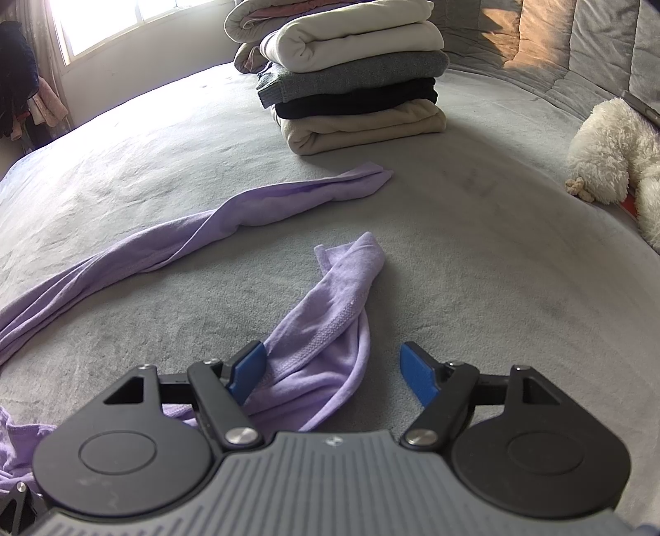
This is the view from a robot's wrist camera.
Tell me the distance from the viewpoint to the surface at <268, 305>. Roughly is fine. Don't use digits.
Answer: one hundred eighty-seven millimetres
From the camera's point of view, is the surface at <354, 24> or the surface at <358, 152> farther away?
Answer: the surface at <358, 152>
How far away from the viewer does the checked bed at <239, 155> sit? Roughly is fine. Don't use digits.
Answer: checked bed not found
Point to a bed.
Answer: <474, 256>
